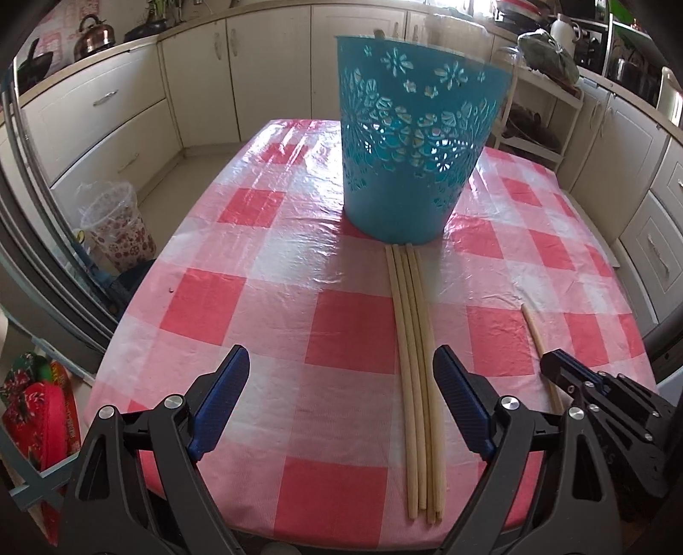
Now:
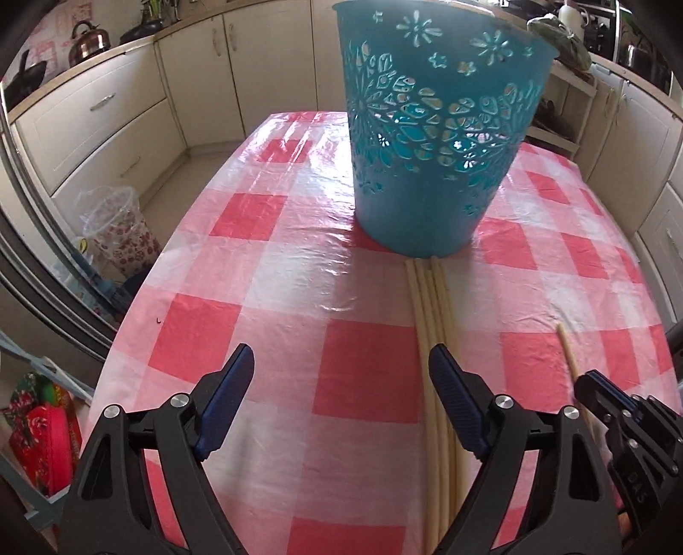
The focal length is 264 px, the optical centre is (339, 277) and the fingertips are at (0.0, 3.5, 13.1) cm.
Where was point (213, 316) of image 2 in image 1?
[222, 286]
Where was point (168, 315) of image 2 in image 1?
[180, 285]
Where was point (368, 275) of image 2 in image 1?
[353, 256]
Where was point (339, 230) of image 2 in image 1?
[330, 221]
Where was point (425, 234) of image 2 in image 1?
[401, 223]
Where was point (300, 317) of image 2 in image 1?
[296, 287]
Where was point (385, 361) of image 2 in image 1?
[367, 323]
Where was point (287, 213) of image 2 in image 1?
[286, 206]
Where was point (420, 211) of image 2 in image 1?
[396, 203]
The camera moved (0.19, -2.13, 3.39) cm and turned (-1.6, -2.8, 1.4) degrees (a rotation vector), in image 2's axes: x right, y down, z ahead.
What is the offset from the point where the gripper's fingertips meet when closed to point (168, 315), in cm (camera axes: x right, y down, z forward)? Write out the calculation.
Match in image 1: (180, 285)
Lens distortion: too large to triangulate
Estimated depth ≈ 15.2 cm
Right of the camera ≈ -11.7 cm
Down from the camera ≈ 2.6 cm
From the fingertips = (right, down, depth) − fingertips = (-11.7, 2.6, 15.2) − (0.0, 3.5, 13.1) = (-11.7, -0.9, 2.1) cm
If I closed now, would that point be between the fingertips? no
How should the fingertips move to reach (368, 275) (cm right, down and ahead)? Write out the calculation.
Match in image 1: (353, 256)
Lens distortion: small
With the camera's turn undone = (353, 256) rotated by (1.6, 2.8, -1.4) degrees = (365, 248)
Parallax in y = 248 − 275 = -27 px
Pixels from centre = 248 − 277 = -29 px
Depth = (focal length × move down − pixels from centre × move ahead) ÷ parallax = (264 × (-2.13) − (-29) × 3.39) ÷ (-27) = (-562.32 − (-98.31)) ÷ (-27) = -464.01 ÷ (-27) = 17.2 cm
Right of the camera = (x − centre x) × depth ÷ focal length = (368 − 339) × 17.2 ÷ 264 = 1.9 cm
Down from the camera = (y − centre y) × depth ÷ focal length = (275 − 277) × 17.2 ÷ 264 = -0.1 cm
From the fingertips = (right, down, depth) − fingertips = (1.9, -0.1, 17.2) − (0.0, 3.5, 13.1) = (1.9, -3.6, 4.1) cm
If I closed now, would that point be between the fingertips? no
